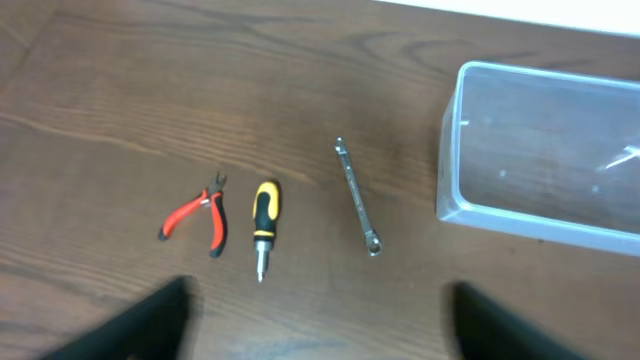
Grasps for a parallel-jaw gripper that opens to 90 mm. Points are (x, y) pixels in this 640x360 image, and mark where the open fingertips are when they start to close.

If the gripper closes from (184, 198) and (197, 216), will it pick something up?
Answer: Yes

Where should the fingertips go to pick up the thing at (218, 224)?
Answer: [[164, 218], [231, 230]]

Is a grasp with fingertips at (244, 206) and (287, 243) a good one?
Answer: Yes

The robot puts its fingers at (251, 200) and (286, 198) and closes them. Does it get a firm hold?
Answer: Yes

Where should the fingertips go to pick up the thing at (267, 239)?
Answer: [[248, 230], [285, 229]]

